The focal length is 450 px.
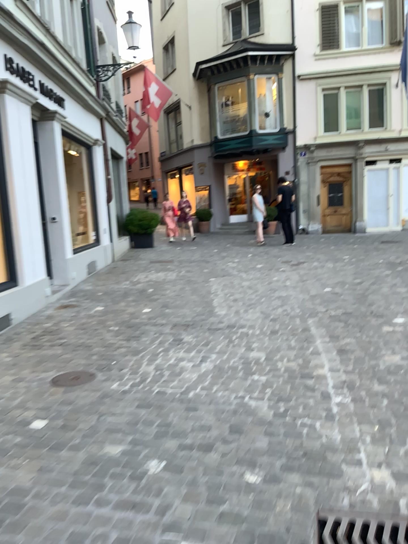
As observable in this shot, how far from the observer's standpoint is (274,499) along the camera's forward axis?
1995 mm

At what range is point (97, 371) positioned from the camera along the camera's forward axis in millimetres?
3498

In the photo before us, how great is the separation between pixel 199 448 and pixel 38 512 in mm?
839

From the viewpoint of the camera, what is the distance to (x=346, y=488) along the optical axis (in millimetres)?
2053

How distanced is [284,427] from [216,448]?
446mm

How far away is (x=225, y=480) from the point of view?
2.13m

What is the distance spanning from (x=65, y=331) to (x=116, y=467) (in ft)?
8.24

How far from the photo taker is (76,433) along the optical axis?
259cm

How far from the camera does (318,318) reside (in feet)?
15.8

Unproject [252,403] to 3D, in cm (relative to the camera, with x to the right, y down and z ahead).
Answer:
(32, 88, 291)

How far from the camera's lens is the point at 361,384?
3115 mm

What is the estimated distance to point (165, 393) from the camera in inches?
122

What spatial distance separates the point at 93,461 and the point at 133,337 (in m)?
2.03

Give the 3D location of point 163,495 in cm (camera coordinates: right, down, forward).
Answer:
(-18, 103, 203)

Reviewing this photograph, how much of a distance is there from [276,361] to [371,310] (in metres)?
1.87

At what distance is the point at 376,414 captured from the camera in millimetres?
2689

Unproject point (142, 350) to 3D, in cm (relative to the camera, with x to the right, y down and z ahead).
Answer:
(-53, 74, 396)

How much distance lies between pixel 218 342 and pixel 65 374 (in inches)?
54.6
